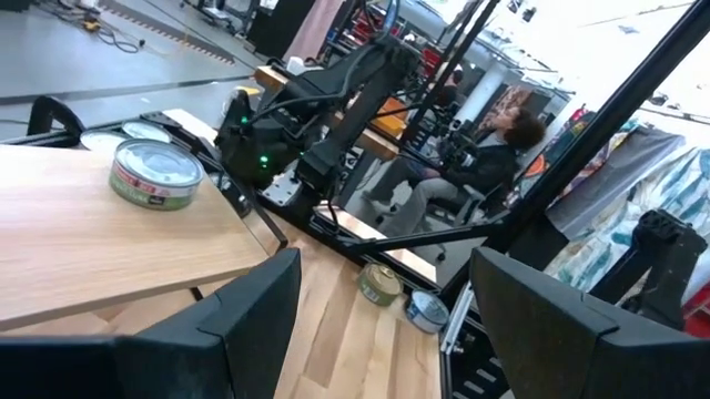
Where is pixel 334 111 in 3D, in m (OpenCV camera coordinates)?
(-0.034, -0.133, 0.525)

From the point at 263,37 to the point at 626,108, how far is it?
5643 mm

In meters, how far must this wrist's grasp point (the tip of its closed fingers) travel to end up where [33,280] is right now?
0.272

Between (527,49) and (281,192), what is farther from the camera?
(527,49)

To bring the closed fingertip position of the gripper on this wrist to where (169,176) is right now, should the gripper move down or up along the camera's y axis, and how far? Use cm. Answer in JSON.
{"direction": "up", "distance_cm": 4.5}

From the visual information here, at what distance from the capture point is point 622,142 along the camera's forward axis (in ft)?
11.197

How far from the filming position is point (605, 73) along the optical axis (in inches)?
160.43

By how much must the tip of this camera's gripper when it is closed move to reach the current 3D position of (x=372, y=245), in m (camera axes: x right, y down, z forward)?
(0.020, 0.069, 0.632)

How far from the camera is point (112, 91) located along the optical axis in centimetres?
265.7

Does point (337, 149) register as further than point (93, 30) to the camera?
No

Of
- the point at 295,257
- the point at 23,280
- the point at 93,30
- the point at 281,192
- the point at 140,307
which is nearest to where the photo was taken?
the point at 295,257

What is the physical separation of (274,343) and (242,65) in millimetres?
5426

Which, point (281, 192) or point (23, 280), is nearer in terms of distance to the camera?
point (23, 280)

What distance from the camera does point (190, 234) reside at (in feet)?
1.165

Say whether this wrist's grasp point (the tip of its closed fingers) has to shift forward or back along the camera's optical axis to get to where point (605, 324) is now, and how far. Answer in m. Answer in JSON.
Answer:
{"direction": "back", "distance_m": 0.048}

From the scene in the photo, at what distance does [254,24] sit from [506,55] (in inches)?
143.34

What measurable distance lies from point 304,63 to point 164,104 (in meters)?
1.597

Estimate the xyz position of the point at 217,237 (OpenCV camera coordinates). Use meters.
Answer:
(-0.145, 0.036, 0.372)

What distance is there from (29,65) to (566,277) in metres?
4.265

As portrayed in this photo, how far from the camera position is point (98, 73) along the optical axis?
2.744 meters

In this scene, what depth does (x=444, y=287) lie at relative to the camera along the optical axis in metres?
0.765

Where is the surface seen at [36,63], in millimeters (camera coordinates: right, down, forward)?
(-2179, -943, 2414)

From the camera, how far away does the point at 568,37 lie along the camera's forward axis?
4128 mm

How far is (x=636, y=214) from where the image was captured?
2.725m

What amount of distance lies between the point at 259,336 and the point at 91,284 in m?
0.264

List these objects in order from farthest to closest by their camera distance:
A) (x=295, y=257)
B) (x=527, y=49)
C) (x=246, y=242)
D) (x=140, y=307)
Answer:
(x=527, y=49)
(x=140, y=307)
(x=246, y=242)
(x=295, y=257)

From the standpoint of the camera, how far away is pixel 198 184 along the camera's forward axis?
0.377m
